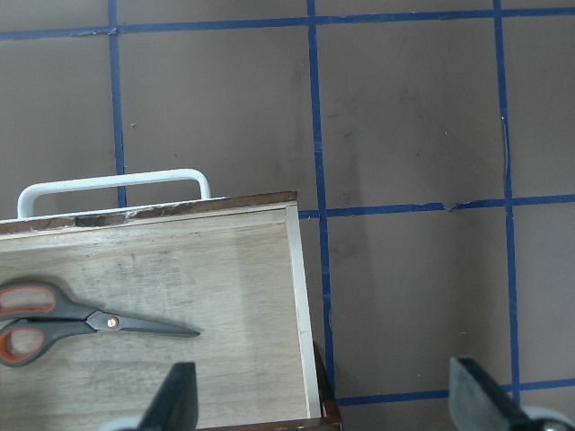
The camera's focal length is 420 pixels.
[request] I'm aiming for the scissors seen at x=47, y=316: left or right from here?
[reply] left
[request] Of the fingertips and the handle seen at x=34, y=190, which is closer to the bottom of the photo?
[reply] the fingertips
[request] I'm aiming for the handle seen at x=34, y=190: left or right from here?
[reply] left
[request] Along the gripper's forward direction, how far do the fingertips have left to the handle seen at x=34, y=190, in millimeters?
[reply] 205 millimeters
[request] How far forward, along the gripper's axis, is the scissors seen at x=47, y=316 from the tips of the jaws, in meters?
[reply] 0.213 meters
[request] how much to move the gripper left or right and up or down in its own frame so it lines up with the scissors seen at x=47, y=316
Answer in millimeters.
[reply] left: 236 millimeters; down: 56 millimeters
